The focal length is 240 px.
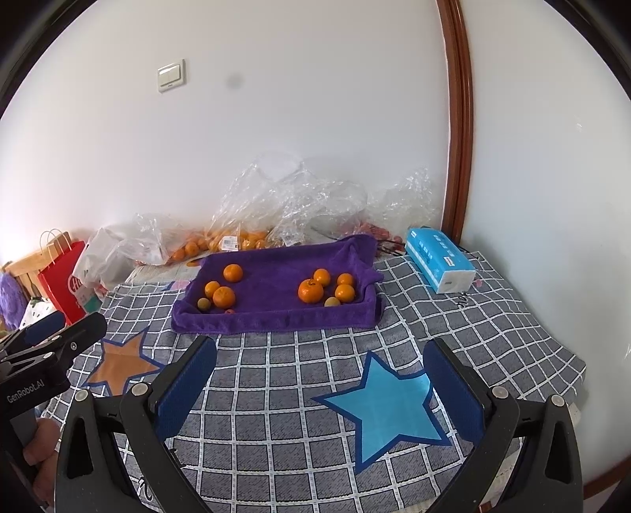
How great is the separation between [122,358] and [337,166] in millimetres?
662

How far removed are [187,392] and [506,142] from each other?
0.687 metres

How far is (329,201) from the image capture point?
477mm

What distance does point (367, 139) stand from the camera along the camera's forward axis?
0.574 meters

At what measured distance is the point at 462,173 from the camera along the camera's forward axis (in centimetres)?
58.6

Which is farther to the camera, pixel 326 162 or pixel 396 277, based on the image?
pixel 326 162

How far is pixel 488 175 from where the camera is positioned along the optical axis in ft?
1.632

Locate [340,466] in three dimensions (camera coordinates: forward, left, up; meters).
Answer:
(0.198, -0.022, -0.212)

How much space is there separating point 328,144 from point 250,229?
301 mm

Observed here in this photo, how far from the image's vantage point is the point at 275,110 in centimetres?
51.7

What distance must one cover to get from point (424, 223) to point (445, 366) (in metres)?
0.632

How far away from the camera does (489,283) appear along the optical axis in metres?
0.439

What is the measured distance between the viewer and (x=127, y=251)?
0.566 metres

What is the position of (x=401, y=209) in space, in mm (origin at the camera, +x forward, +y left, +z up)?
(592, -209, 153)

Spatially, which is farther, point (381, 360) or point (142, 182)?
point (142, 182)

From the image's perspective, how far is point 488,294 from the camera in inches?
16.06

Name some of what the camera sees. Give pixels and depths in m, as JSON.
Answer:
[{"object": "blue tissue pack", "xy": [440, 264], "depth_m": 0.399}, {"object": "purple towel-lined tray", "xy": [276, 318], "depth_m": 0.363}]
